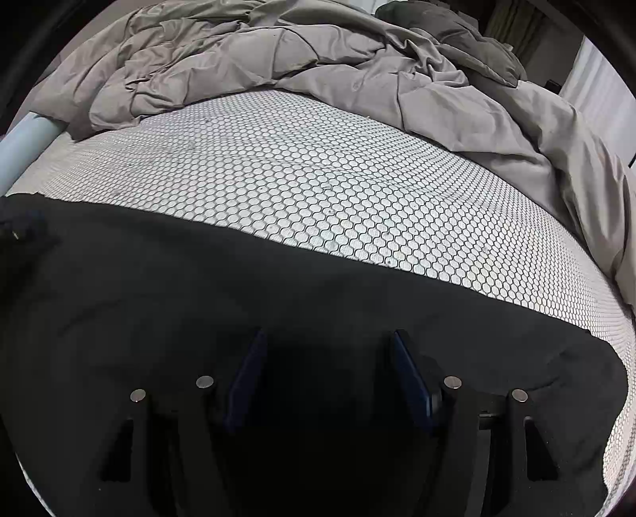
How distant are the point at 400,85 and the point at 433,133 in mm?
145

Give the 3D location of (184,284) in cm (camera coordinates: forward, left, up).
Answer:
(11.5, 7.8, -0.8)

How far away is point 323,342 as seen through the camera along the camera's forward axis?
0.109m

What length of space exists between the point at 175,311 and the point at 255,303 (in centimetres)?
4.3

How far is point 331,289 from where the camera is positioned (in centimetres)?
12.6

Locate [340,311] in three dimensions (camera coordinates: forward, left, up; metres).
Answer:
(0.119, -0.006, -0.020)

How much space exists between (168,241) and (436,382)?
0.526 feet

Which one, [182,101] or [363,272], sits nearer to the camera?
[363,272]

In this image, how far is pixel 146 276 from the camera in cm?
11.3

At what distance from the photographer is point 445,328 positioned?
11.9 centimetres

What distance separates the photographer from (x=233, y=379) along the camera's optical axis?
0.067 metres

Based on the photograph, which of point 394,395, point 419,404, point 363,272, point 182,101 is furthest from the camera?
point 182,101

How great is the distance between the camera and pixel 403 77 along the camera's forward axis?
1.086ft

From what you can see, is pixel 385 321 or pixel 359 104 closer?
pixel 385 321

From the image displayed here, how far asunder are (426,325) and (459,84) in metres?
0.477

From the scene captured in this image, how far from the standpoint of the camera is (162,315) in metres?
0.103

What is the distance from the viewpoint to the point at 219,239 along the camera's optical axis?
0.449ft
